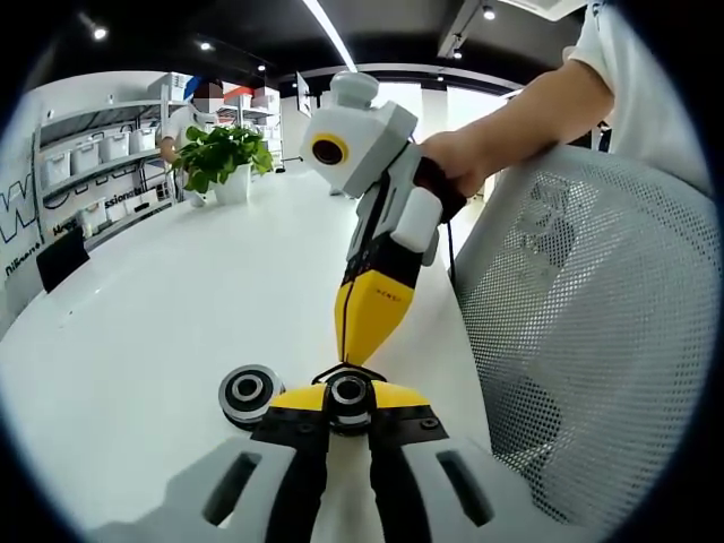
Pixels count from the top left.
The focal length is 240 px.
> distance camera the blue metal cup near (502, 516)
I can't tell, because I don't see any blue metal cup.
> Give a pixel on a metal wheel, and its distance along the optical axis in millimetres.
(348, 394), 124 millimetres
> Tell me if pixel (427, 239) is nearer to the camera than 200 millimetres. Answer yes or no.
yes
